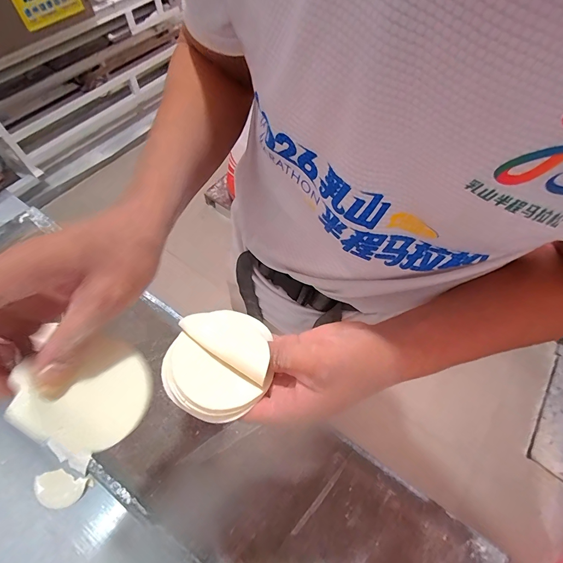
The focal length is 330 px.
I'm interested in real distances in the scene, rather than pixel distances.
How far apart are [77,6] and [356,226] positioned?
2.223 metres

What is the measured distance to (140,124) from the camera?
2464mm

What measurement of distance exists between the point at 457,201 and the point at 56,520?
657 mm

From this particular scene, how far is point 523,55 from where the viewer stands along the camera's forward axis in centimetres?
14.9

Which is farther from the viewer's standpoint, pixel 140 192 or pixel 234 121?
pixel 234 121

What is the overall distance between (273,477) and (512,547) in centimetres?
117.2

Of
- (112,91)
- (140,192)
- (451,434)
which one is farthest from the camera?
(112,91)

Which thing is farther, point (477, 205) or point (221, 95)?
point (221, 95)

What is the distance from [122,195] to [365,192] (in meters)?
0.193

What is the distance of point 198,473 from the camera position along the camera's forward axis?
0.497 m

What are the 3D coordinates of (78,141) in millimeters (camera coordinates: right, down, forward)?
(-1334, -920, 2150)

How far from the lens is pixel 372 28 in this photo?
162 mm

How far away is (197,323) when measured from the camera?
10.56 inches

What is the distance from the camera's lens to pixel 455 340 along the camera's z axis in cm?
27.9

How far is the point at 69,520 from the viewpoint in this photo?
0.478 m

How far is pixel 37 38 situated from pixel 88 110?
2.009 feet

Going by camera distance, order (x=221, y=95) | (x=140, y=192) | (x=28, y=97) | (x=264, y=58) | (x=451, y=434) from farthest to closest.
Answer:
(x=28, y=97)
(x=451, y=434)
(x=221, y=95)
(x=140, y=192)
(x=264, y=58)

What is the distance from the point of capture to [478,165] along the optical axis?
18.7 cm

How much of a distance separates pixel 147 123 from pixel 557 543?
3.221 m

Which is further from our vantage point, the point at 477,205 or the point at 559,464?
the point at 559,464

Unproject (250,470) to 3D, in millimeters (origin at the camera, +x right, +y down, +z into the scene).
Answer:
(-48, 293, 507)

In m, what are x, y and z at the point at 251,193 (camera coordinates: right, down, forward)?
(-0.036, -0.105, 0.391)

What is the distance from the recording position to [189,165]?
0.976ft
